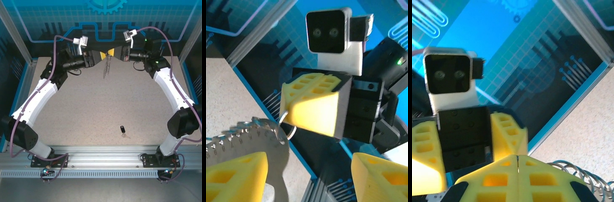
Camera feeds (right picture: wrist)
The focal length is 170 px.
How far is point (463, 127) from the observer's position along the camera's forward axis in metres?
0.181

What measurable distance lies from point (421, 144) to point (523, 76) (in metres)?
0.645

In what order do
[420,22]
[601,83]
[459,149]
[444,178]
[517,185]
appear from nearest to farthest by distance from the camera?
[517,185] < [444,178] < [459,149] < [420,22] < [601,83]

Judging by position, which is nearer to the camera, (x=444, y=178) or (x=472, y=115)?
(x=444, y=178)

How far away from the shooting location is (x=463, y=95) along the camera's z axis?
185 millimetres

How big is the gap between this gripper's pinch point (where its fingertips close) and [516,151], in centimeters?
3.5

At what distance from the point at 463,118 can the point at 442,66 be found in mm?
58

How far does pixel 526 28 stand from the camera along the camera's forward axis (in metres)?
0.677

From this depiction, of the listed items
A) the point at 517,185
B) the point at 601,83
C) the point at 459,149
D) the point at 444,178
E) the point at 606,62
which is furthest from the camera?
the point at 606,62

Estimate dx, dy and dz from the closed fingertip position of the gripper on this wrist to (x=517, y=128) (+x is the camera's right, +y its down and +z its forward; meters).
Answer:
(0.001, -0.010, 0.062)

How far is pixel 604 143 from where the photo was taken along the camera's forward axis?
1.674 ft

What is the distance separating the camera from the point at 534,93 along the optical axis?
30.56 inches

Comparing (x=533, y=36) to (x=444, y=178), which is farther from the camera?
(x=533, y=36)

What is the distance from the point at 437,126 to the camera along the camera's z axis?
173 mm

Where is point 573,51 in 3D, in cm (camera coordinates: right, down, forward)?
(27.6, -22.2, 74.1)

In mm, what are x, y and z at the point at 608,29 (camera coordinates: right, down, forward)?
(368, -276, 627)

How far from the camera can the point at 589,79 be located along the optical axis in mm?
789

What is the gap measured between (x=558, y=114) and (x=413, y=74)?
0.692 metres

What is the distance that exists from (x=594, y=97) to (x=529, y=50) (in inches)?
13.22

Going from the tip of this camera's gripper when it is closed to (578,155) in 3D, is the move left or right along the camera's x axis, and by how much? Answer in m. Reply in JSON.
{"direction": "right", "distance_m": 0.223}

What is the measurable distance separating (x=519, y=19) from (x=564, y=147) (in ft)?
1.763

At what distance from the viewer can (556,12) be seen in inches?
26.53

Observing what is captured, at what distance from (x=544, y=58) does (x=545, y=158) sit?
0.431 m

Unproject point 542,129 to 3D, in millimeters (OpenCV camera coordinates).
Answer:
(150, 146, 831)

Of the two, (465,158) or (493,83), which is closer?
(465,158)

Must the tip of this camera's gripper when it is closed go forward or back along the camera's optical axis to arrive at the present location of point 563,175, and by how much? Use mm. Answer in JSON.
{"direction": "back", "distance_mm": 27}

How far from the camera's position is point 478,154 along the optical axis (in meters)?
0.189
